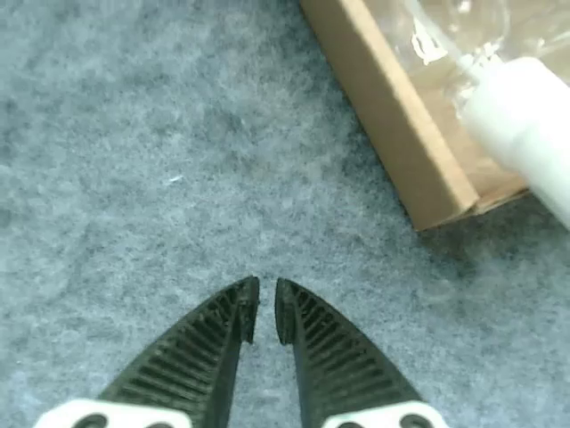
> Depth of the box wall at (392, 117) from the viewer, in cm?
11 cm.
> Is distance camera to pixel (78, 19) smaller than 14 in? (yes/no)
Yes
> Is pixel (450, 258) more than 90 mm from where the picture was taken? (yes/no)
Yes
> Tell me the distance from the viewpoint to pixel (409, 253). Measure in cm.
The camera is 14 cm from pixel (409, 253).
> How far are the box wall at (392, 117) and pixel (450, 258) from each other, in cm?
~6 cm
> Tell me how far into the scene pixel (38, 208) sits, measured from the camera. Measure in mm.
Roughly 143 mm from the viewpoint.
